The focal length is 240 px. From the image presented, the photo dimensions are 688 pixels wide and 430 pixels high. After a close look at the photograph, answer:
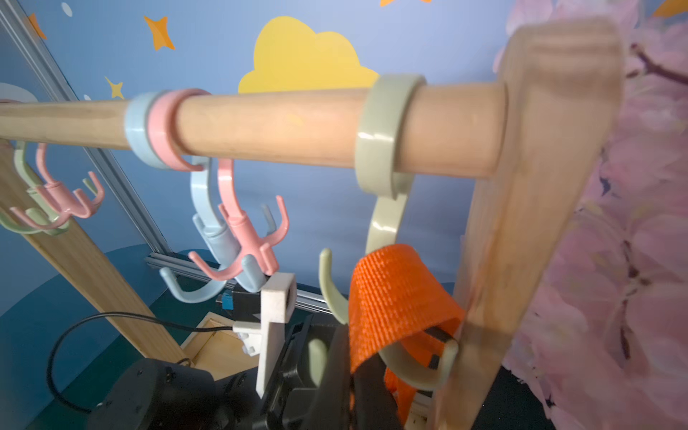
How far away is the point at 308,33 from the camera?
13.20 inches

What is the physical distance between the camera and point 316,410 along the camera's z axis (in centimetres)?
5.9

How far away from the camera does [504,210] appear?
0.204 feet

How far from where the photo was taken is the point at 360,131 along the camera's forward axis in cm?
7.6

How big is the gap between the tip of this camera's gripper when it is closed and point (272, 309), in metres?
0.133

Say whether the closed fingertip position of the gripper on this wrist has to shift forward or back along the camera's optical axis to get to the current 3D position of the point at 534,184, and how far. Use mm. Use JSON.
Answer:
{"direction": "back", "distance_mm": 37}

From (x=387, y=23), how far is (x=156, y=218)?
2.593 feet

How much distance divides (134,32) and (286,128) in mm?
547

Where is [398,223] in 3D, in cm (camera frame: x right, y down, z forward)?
(2.1, 0.7, 9.0)

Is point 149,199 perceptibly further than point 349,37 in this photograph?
Yes

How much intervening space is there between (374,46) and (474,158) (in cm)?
30.8

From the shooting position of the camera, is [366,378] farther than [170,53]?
No

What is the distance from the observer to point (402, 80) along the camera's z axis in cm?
7.5

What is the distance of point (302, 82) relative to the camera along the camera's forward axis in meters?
0.373

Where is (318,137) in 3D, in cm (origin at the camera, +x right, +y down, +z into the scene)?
(-0.9, -2.3, 8.6)

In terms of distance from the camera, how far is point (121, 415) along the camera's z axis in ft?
0.595

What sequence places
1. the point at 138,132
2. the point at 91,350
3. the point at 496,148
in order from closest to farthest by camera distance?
the point at 496,148 → the point at 138,132 → the point at 91,350

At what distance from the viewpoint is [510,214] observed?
6.2 cm

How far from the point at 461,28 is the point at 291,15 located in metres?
0.221

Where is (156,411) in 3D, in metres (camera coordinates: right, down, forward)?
(-0.141, 0.145, 0.181)

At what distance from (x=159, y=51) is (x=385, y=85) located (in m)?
0.534

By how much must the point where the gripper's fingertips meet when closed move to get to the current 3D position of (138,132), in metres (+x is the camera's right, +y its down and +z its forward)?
(-0.097, -0.081, 0.013)

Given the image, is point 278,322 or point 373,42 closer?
point 278,322

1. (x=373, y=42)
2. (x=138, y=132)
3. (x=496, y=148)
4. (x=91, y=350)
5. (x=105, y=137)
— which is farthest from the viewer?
(x=91, y=350)

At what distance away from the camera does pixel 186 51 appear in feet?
1.341

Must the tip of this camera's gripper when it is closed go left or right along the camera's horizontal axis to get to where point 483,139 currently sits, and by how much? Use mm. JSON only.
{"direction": "right", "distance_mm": 34}

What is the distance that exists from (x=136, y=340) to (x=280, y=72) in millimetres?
476
